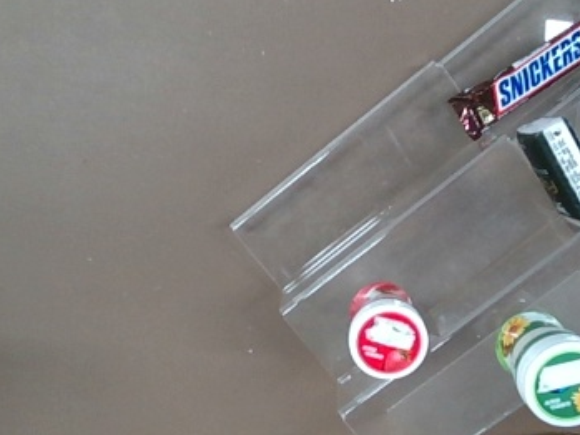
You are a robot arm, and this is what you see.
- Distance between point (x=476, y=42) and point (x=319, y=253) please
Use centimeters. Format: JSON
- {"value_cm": 22.4}
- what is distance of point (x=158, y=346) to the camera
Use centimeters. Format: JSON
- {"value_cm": 61.6}
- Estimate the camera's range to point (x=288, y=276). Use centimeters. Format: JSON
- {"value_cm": 59.6}
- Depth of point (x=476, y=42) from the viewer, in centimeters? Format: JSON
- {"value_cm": 56.0}
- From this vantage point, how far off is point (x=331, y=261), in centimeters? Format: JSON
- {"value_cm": 58.4}
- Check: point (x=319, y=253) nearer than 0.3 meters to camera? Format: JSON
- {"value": false}
